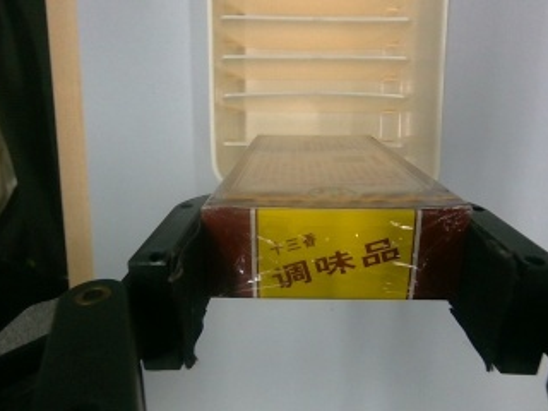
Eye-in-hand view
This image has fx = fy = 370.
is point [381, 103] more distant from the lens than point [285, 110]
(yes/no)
no
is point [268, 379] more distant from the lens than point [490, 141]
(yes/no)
yes
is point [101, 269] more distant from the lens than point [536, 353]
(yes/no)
yes
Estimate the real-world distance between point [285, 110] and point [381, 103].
~86 mm
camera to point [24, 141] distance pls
~351 mm
